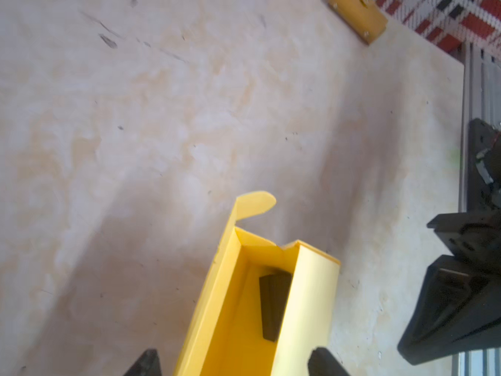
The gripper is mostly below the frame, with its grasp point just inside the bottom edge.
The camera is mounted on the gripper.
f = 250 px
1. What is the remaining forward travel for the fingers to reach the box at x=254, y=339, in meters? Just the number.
0.123
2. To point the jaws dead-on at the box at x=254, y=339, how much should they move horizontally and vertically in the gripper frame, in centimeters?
2.1 to the right / 13.6 down
